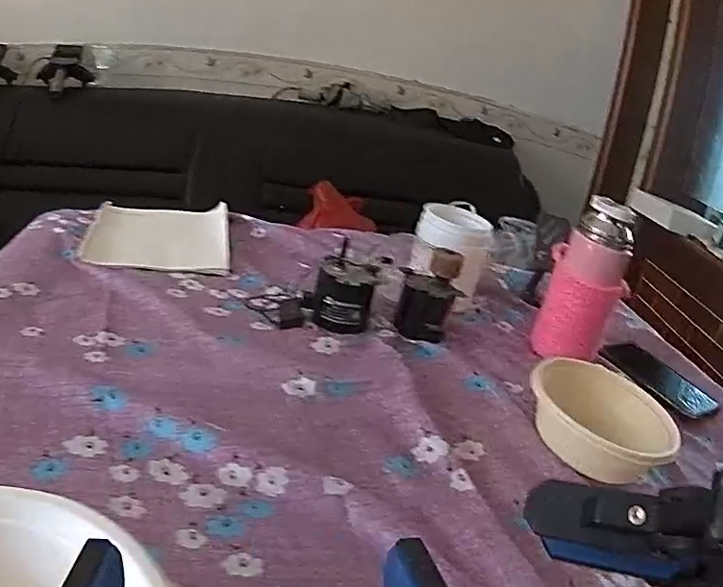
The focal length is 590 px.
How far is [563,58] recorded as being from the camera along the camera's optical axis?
189.3cm

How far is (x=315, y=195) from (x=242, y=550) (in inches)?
42.13

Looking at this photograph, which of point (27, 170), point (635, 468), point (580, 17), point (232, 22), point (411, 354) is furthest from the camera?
point (580, 17)

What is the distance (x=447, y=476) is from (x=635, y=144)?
67.19 inches

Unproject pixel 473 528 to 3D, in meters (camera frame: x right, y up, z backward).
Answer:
(0.074, -0.143, -0.345)

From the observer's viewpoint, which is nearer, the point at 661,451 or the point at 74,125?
the point at 661,451

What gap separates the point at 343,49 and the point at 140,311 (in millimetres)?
1456

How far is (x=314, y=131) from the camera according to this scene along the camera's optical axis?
63.21 inches

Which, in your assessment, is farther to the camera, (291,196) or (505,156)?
(505,156)

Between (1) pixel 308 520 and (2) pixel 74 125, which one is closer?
(1) pixel 308 520

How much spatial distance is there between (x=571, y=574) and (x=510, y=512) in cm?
6.5

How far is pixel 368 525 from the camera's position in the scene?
332 millimetres

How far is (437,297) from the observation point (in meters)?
0.581

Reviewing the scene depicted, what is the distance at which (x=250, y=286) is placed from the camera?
2.059ft

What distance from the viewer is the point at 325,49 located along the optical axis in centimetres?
172.7

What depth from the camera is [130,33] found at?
1.563 meters

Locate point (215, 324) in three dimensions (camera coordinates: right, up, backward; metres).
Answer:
(-0.131, -0.027, -0.523)

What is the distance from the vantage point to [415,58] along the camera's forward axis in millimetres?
1796

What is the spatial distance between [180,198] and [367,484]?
1291mm

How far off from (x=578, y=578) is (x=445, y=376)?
234 mm

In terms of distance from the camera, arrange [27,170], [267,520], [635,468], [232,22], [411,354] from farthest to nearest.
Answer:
[232,22] → [27,170] → [411,354] → [635,468] → [267,520]

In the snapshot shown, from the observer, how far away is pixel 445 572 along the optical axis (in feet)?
1.012

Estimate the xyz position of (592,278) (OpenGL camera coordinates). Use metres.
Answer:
(0.240, 0.023, -0.582)
